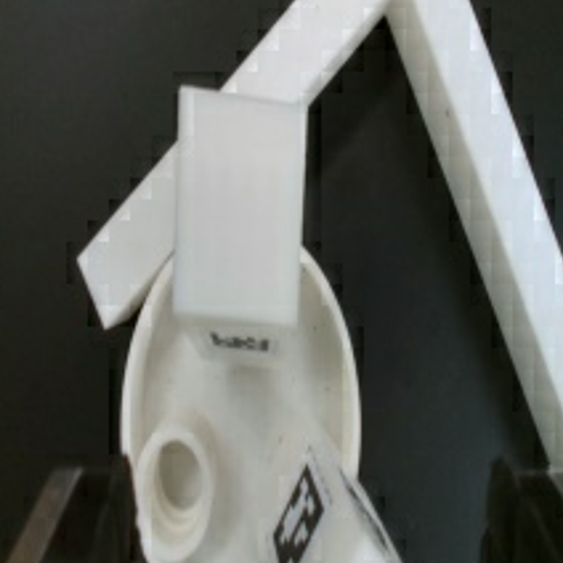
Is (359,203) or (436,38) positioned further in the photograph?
(359,203)

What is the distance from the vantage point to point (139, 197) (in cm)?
17.6

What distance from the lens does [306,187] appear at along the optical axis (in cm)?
21.0

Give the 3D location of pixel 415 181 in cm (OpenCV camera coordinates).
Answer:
(6.7, -2.8, 21.1)

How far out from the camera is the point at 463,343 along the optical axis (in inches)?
8.38

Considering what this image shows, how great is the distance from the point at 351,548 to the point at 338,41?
116 millimetres

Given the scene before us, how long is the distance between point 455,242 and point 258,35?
11.4 cm

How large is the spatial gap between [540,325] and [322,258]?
0.098m

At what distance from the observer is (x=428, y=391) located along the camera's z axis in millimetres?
213

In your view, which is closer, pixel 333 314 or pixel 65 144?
pixel 333 314

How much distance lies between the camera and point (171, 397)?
200 millimetres

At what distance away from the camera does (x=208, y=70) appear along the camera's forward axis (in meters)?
0.207

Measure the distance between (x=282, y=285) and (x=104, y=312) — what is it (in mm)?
96

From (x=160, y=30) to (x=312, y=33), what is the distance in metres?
0.078

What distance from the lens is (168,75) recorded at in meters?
0.207

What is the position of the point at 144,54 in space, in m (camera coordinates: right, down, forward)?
(-0.067, -0.063, 0.207)

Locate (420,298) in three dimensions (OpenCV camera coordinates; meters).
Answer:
(0.071, 0.005, 0.212)

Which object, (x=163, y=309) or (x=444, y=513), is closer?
(x=163, y=309)

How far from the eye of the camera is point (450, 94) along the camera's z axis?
18.1 centimetres

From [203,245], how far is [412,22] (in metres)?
0.122

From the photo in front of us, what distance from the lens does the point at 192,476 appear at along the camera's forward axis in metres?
0.201
